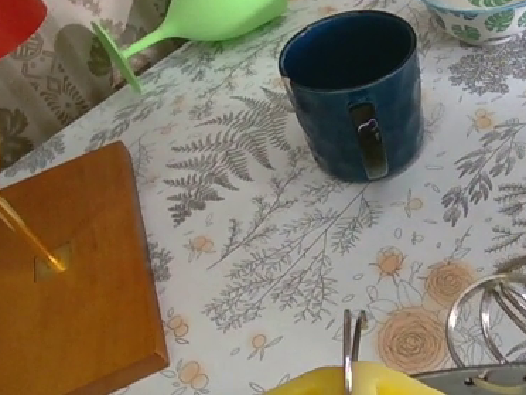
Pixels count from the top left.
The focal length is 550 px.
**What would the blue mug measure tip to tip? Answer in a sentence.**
The physical length of the blue mug comes to roughly 0.116 meters.

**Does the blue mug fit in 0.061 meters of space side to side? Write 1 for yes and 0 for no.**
0

